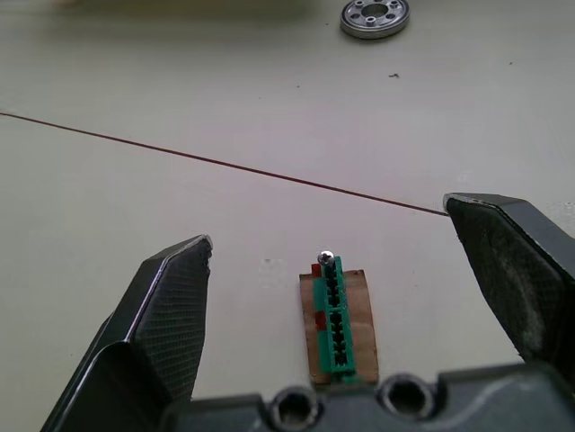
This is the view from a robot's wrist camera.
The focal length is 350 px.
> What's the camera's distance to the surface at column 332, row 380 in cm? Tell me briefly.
Somewhere near 15.6 centimetres.
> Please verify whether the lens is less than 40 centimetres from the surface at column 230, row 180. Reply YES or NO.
YES.
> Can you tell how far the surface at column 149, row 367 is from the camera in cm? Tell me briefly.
6.2 centimetres or so.
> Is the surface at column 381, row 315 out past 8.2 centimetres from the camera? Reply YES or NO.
YES.
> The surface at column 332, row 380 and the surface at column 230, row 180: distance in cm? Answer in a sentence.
My estimate is 14.3 centimetres.
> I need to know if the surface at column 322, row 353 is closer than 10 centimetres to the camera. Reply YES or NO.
NO.
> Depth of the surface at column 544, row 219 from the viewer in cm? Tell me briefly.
7.1 centimetres from the camera.
